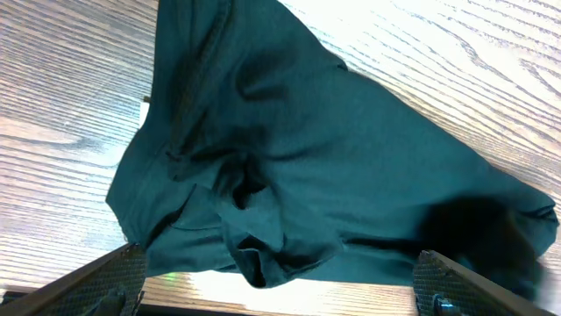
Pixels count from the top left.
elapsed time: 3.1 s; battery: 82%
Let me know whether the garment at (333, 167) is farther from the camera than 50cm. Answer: no
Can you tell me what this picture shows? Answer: A crumpled dark cloth is spread out on a wood-grain surface, with the two dark fingers of my gripper at the bottom edge.
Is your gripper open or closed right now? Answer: My gripper is open.
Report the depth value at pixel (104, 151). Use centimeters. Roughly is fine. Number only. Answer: 21
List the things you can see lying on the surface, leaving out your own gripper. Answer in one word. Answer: Cloth
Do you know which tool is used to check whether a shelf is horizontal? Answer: A spirit level
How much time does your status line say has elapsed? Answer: The elapsed time is 3.1 s.
